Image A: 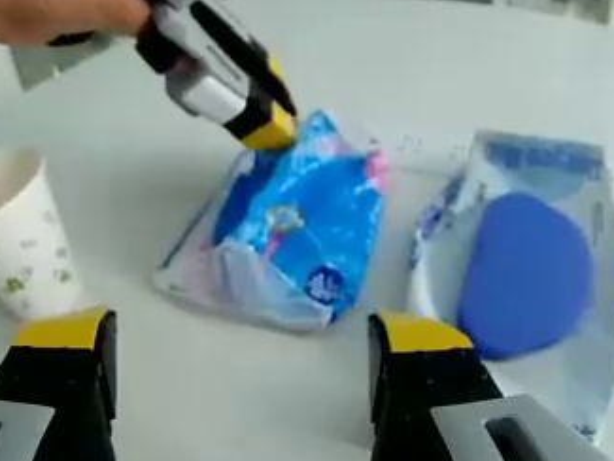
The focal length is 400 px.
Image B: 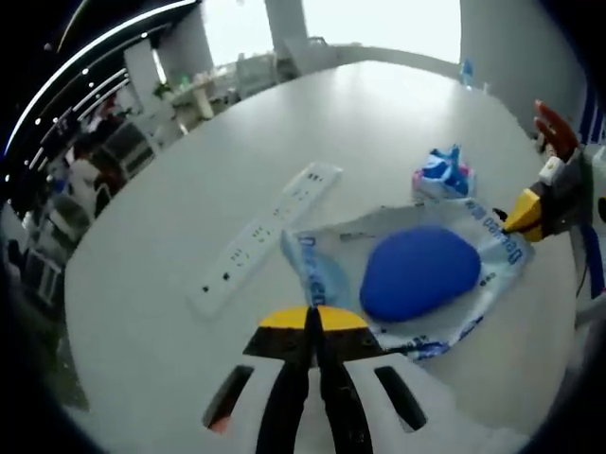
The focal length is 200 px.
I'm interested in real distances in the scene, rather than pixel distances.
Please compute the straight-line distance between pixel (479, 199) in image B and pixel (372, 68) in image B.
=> 122.5cm or so.
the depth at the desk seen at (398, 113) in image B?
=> The depth is 46.4cm.
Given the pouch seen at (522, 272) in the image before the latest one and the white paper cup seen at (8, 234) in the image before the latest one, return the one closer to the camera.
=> The nearer one is the white paper cup.
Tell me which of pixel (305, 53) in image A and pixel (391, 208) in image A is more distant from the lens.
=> Pixel (305, 53) in image A.
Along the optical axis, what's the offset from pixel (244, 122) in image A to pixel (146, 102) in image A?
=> Pixel (146, 102) in image A sits 19.2cm further back.
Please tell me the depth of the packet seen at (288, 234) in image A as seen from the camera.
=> The camera is 20.1cm from the packet seen at (288, 234) in image A.
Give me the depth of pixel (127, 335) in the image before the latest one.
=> Maybe 18.5cm.
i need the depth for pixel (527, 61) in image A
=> Somewhere near 42.6cm.
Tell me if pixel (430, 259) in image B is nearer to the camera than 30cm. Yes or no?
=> Yes
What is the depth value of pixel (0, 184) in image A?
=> 17.5cm from the camera.
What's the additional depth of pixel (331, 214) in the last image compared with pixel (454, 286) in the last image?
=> Close to 15.5cm.
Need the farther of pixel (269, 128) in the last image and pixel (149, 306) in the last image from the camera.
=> Pixel (269, 128) in the last image lies farther out.
